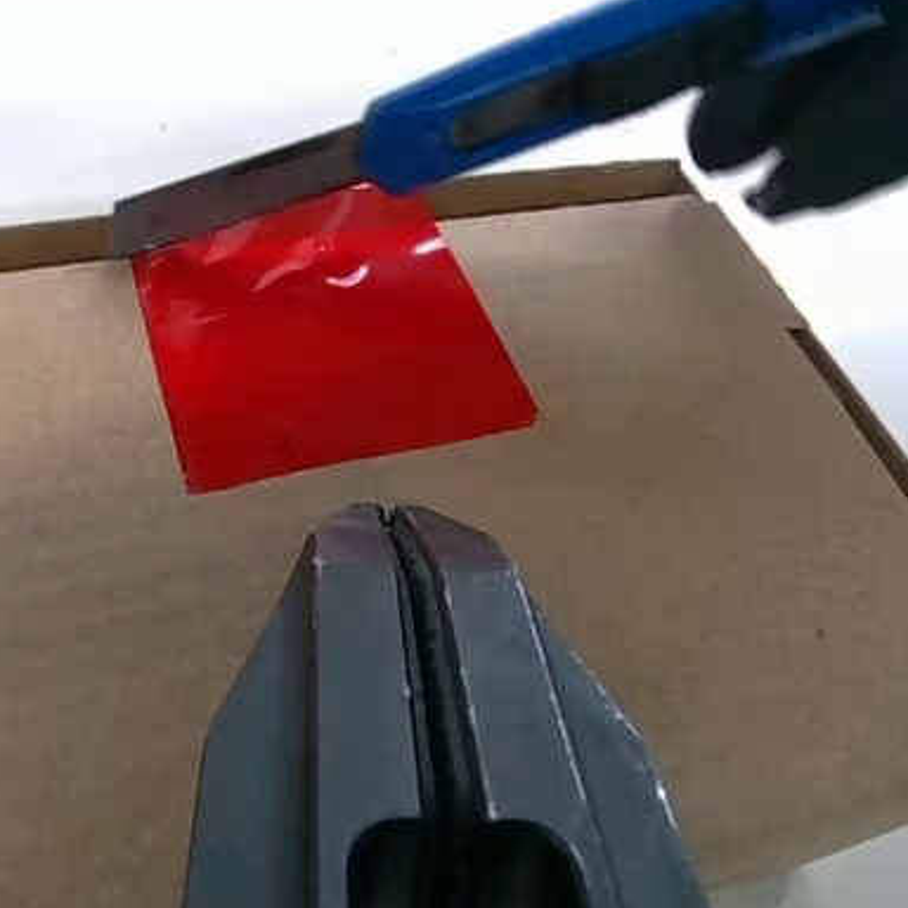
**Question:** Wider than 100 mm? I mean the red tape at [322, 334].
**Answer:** no

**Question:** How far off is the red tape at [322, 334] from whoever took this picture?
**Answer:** about 0.145 m

